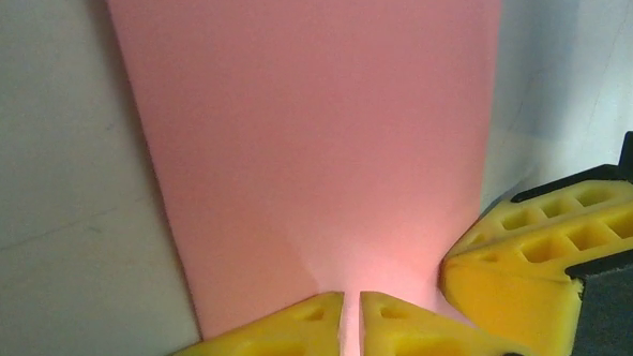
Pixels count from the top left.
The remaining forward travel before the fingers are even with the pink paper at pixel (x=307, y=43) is 7 millimeters.
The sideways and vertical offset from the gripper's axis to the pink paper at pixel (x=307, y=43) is 8 millimeters to the left and 57 millimeters up.
